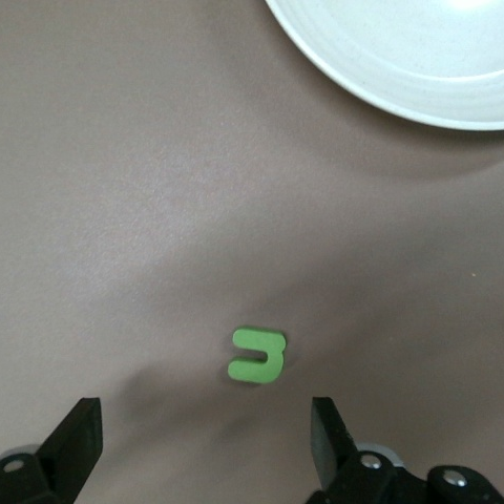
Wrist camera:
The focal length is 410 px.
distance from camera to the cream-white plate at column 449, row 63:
178 millimetres.
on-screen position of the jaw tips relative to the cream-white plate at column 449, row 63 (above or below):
Below.
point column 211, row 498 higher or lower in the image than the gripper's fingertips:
Lower.
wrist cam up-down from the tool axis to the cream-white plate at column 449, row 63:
Up: 146 millimetres.
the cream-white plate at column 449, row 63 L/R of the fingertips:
Right.
